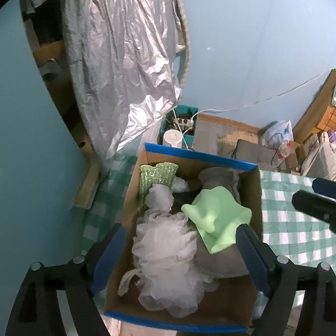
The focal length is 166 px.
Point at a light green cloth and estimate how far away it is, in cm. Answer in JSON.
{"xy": [216, 214], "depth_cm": 25.3}
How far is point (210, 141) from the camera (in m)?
1.36
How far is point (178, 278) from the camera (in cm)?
20.3
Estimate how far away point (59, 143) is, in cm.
23.0
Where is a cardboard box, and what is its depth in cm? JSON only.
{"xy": [257, 198], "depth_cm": 27.6}
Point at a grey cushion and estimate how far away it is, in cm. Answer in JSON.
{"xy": [218, 257], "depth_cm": 21.3}
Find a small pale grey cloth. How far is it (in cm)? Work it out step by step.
Location: (158, 198)
Edge pixels: (147, 193), (173, 204)
Apparent size = √((173 - 147)² + (204 - 193)²) = 28 px
True size ≈ 5.2 cm
Distance from the camera = focal length × true size / apparent size = 166 × 5.2 / 28 = 30.8 cm
